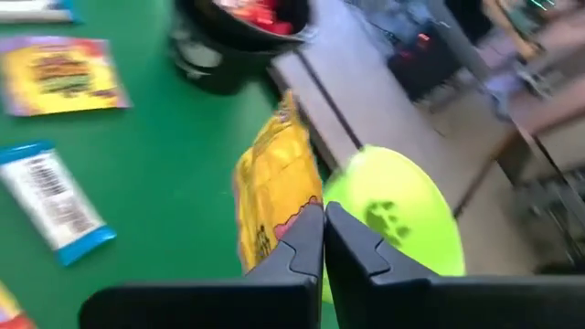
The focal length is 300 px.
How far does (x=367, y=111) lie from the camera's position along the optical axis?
2173mm

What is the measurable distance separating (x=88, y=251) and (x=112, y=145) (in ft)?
0.299

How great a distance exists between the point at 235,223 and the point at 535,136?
498.9 centimetres

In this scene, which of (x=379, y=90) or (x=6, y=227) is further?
(x=379, y=90)

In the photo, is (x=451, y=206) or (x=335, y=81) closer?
(x=335, y=81)

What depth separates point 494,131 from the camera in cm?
369.5

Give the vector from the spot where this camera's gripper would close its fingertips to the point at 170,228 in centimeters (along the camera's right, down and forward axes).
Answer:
(-11.9, 3.7, 14.4)

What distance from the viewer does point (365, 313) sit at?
0.061 meters

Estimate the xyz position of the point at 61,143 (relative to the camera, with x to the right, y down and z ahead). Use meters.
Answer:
(-0.187, -0.017, 0.233)

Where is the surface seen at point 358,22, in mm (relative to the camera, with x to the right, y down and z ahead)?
(569, -1321, 2735)

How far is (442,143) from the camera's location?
267.6 centimetres

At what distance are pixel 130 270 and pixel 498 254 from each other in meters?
2.911

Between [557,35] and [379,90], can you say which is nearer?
[379,90]

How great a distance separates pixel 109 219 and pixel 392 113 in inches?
93.58

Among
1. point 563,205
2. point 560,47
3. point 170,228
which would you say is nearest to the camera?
point 170,228

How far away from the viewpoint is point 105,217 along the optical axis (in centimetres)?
22.9

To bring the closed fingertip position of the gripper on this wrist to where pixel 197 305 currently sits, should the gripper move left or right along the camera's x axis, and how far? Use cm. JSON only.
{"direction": "left", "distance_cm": 2.2}

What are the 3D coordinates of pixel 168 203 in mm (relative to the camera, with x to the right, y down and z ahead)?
(-114, 34, 261)

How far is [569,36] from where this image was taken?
306.6cm

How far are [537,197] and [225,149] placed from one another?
3567 mm

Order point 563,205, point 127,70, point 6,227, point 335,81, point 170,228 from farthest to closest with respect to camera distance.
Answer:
point 563,205
point 335,81
point 127,70
point 170,228
point 6,227

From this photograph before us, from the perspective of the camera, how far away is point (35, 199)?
0.203m

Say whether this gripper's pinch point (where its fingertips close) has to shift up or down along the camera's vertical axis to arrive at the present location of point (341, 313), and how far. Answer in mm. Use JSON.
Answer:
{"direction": "down", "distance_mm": 22}

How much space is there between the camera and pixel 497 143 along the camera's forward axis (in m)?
3.538

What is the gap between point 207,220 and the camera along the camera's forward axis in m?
0.275

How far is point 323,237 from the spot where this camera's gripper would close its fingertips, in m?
0.030

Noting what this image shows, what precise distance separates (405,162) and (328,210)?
8.81 inches
